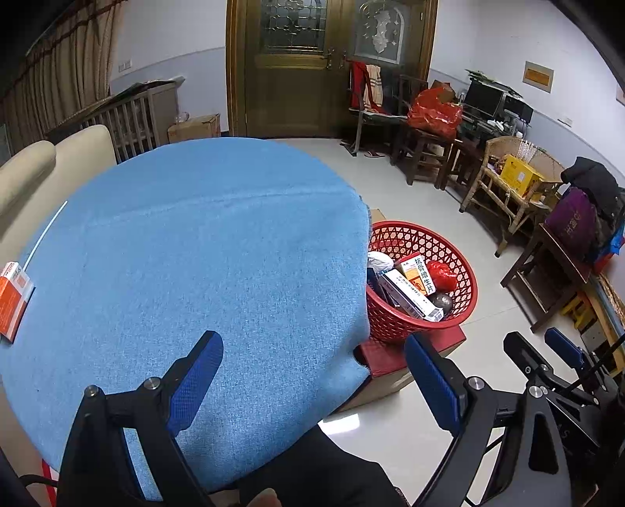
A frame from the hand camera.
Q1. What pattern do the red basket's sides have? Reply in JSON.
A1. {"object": "red basket", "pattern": "perforated with small holes"}

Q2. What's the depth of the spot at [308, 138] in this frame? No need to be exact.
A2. Its depth is about 2465 mm.

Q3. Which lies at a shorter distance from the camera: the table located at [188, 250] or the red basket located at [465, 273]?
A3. Closer: the table

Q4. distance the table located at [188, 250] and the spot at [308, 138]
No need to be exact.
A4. I'd say 2612 mm.

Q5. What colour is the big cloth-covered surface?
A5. Light blue

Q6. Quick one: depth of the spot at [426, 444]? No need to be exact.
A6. I'd estimate 578 mm.

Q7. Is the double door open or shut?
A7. The double door is shut.

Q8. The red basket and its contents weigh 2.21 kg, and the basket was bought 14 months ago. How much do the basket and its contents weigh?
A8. 2.21 kg

